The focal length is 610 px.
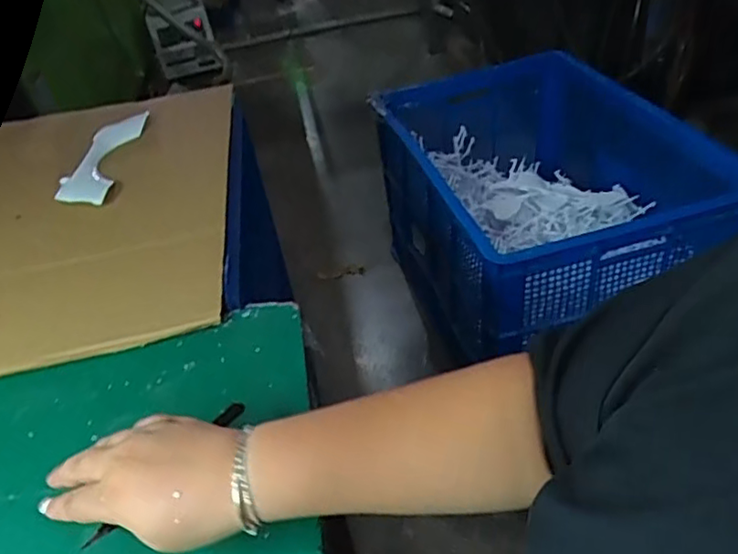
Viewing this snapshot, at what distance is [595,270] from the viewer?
3.648ft

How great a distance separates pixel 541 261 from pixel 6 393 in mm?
805

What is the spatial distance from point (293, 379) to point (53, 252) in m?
0.370

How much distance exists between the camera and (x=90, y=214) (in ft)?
2.494

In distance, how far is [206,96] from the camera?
0.957 metres

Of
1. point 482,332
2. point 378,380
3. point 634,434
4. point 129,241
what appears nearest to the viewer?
point 634,434

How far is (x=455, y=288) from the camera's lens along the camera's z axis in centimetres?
128.2

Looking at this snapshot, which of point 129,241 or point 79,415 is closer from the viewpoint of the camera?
point 79,415

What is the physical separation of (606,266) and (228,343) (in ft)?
2.580

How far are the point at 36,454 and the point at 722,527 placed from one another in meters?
0.505

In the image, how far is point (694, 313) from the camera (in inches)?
9.91

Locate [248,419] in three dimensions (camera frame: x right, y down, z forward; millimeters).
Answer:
(-100, 118, 508)

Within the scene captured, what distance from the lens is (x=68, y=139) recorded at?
0.951 m

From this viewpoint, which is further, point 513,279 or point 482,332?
point 482,332

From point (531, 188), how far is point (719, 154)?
41.0 cm

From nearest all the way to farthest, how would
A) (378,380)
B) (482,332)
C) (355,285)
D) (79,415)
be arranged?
1. (79,415)
2. (482,332)
3. (378,380)
4. (355,285)

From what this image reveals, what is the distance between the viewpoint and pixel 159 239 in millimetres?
699

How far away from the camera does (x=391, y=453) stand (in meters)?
0.372

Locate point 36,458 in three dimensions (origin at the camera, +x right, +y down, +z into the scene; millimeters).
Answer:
(-273, 149, 502)

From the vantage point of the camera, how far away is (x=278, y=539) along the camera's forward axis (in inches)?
16.74

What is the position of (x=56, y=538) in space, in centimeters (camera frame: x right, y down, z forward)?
(-22.9, 19.0, 44.6)

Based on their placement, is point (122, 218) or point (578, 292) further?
point (578, 292)

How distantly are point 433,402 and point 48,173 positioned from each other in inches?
28.45
